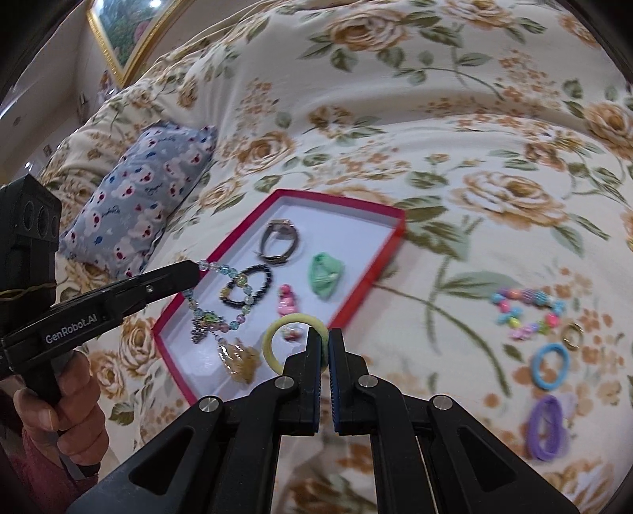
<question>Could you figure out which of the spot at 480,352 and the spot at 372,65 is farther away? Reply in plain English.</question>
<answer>Ranking the spot at 480,352 and the spot at 372,65 by depth, the farther comes out as the spot at 372,65.</answer>
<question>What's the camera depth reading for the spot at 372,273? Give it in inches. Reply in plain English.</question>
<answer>The camera is separated from the spot at 372,273 by 8.8 inches.</answer>
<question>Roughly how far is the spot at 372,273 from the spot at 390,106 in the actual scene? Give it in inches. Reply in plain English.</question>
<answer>The segment joining the spot at 372,273 and the spot at 390,106 has a length of 15.7 inches.</answer>
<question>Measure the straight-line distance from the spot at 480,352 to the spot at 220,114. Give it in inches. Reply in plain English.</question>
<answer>The real-world distance between the spot at 480,352 and the spot at 220,114 is approximately 32.2 inches.</answer>
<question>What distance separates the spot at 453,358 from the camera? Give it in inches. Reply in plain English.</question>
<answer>The spot at 453,358 lies at roughly 6.3 inches from the camera.</answer>
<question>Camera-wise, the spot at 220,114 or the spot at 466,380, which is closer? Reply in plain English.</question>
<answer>In this photo, of the spot at 220,114 and the spot at 466,380, the one closer to the camera is the spot at 466,380.</answer>
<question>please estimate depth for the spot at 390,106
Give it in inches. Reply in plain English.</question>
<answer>The spot at 390,106 has a depth from the camera of 15.9 inches.</answer>
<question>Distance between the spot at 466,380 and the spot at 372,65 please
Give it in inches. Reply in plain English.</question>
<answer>Measured point to point, the spot at 466,380 and the spot at 372,65 are 21.7 inches apart.</answer>
